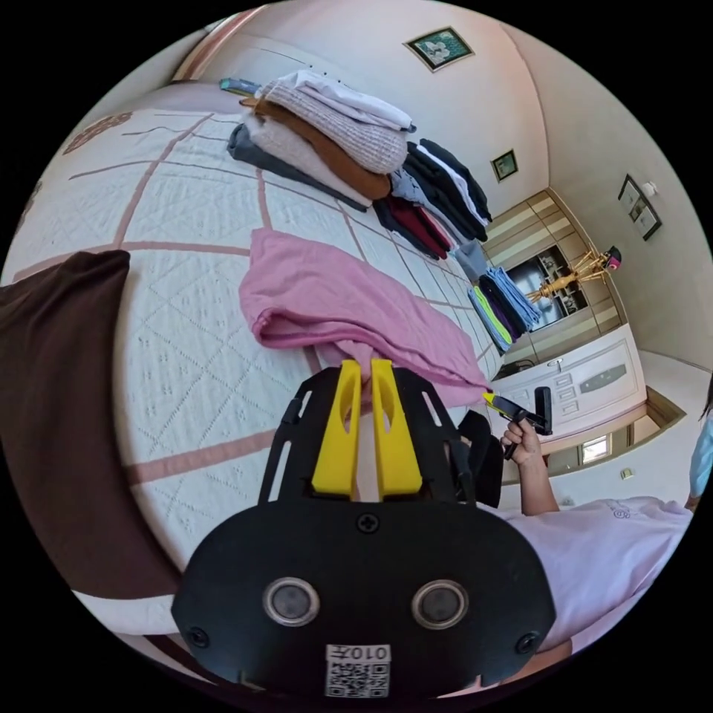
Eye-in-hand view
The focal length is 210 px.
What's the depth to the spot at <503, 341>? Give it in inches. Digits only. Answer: 40.2
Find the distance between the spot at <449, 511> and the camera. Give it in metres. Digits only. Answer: 0.047
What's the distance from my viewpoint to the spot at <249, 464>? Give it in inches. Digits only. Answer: 5.6
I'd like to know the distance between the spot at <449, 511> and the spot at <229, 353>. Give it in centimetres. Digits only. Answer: 19.0
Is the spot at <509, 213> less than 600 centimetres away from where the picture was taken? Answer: yes
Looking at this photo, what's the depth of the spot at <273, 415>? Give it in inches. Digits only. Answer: 6.8
